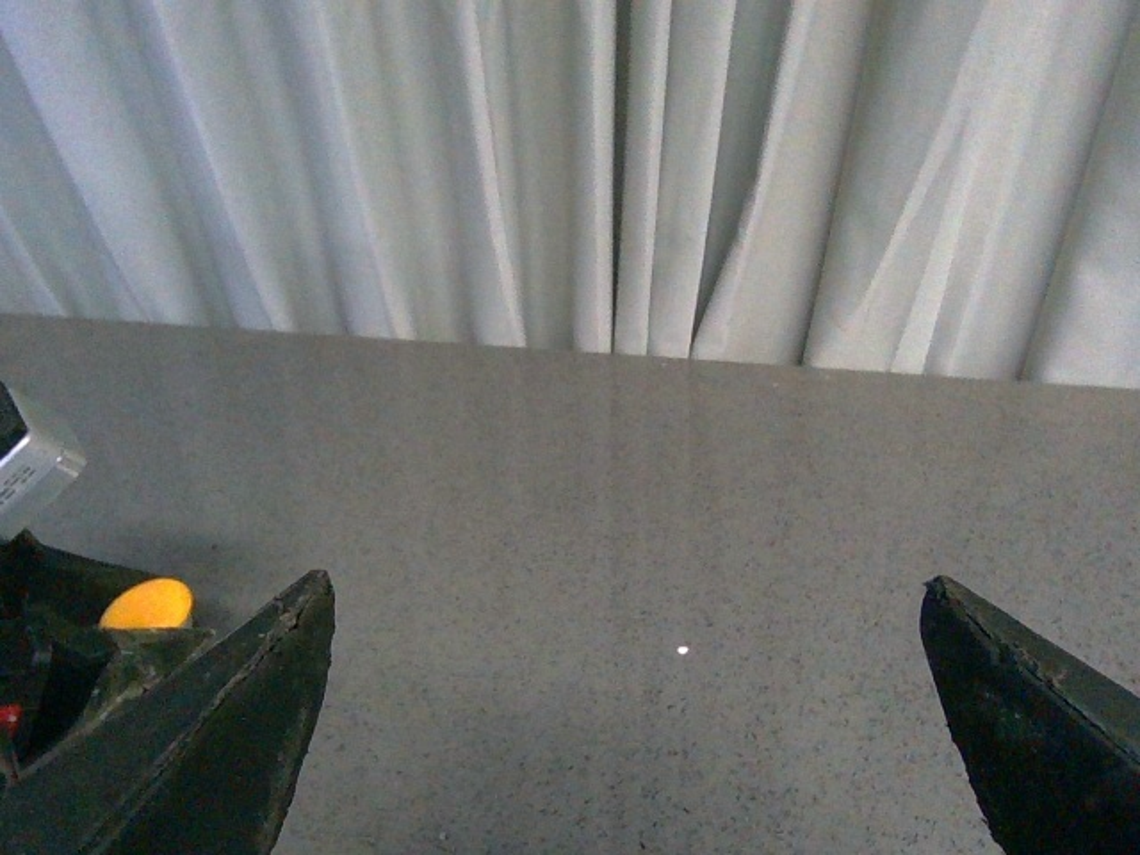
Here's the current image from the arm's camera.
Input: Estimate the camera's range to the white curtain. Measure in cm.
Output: 51.6
